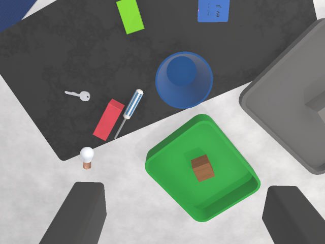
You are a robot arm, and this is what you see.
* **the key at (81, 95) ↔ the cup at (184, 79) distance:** 20.7 centimeters
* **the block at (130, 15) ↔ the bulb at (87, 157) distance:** 29.2 centimeters
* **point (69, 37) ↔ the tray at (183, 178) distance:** 37.4 centimeters
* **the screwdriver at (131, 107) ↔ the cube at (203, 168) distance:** 19.2 centimeters
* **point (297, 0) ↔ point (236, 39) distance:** 11.6 centimeters
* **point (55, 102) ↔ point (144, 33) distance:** 23.1 centimeters
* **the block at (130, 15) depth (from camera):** 41.5 centimeters
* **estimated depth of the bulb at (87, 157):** 51.0 centimeters
